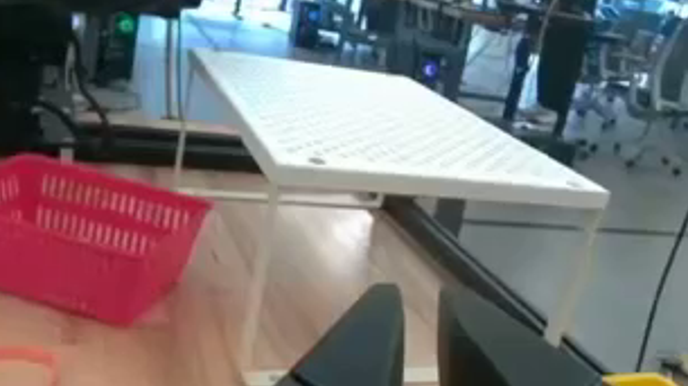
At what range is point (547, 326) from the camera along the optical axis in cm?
53.0

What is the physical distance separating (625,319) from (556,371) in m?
2.903

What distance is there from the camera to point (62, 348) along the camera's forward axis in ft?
1.397

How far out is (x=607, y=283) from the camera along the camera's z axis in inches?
119.91

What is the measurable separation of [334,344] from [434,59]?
3718mm

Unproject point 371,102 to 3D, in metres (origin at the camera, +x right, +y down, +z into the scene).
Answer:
(0.022, -0.072, 0.583)

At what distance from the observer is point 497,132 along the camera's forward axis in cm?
56.1

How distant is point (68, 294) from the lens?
1.499 feet

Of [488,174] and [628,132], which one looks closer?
[488,174]

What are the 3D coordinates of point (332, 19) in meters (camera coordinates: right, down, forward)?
(-0.057, -0.941, 3.961)

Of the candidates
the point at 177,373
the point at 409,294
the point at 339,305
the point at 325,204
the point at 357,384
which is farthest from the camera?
the point at 325,204

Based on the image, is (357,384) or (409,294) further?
(409,294)

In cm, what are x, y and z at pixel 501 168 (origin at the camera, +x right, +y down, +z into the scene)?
(10.1, -1.6, 46.2)

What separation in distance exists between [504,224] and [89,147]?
2965 mm

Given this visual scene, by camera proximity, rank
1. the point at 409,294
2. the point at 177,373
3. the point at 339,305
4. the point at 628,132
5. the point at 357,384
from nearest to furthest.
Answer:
the point at 357,384 < the point at 177,373 < the point at 339,305 < the point at 409,294 < the point at 628,132

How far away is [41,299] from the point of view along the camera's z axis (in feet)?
1.520

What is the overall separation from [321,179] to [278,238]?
0.880 ft

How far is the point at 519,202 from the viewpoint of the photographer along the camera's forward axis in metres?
0.435

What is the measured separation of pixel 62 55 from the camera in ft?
2.267

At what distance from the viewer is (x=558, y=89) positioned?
11.745 feet

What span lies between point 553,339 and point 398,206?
0.926ft

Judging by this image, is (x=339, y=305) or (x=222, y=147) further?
(x=222, y=147)

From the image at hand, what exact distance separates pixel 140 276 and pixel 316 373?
0.391 metres
